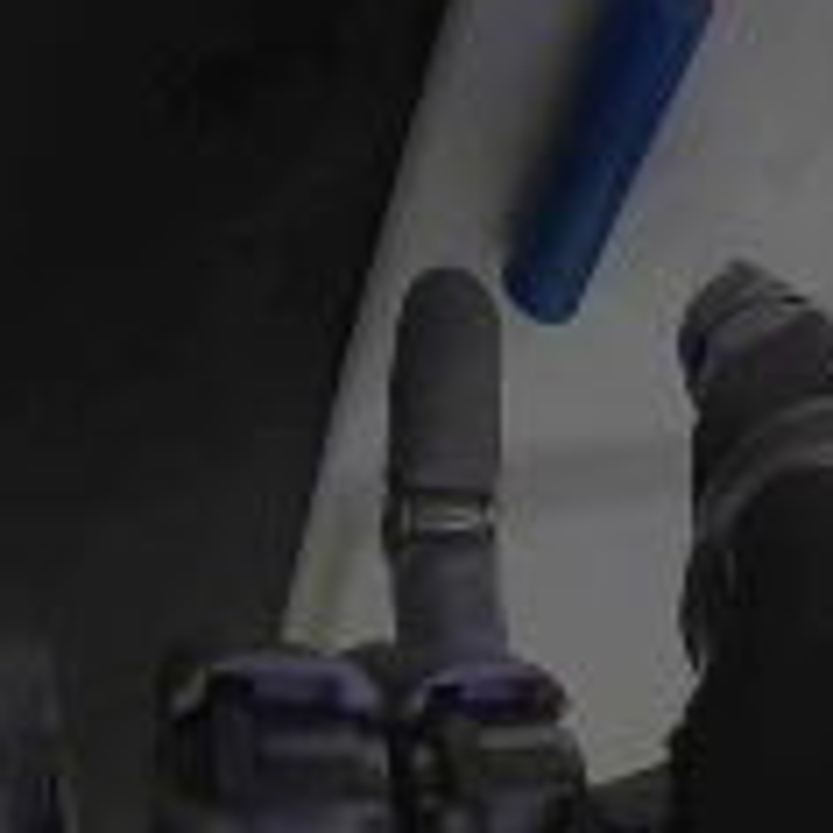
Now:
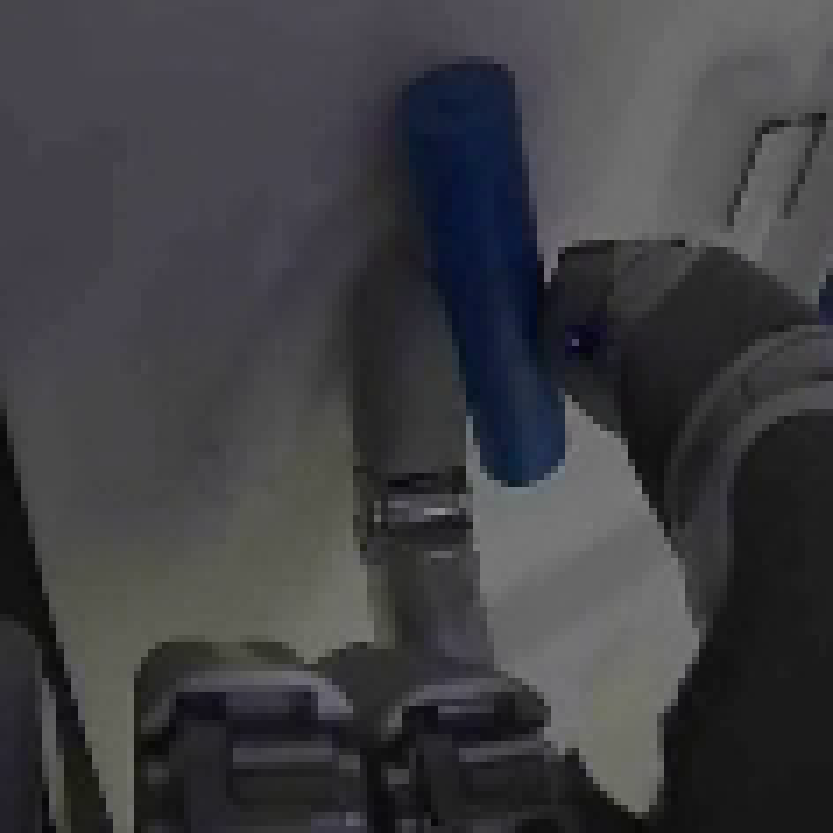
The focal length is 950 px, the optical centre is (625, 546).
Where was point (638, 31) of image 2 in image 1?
out of view
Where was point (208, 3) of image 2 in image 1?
out of view
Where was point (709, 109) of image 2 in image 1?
out of view
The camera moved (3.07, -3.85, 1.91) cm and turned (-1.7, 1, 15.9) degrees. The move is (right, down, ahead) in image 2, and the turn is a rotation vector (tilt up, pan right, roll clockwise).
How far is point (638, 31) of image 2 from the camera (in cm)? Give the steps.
In image 1: out of view, so can't triangulate
Estimated depth ≈ 13.8 cm
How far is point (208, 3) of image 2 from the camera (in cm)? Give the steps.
In image 1: out of view, so can't triangulate
Estimated depth ≈ 9.0 cm
